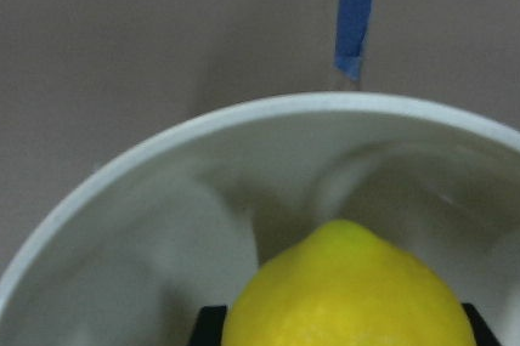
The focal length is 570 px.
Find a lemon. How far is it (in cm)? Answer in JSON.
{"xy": [344, 330], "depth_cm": 11.0}
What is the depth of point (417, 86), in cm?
17.2
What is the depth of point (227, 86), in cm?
17.4
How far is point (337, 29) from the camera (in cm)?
17.1
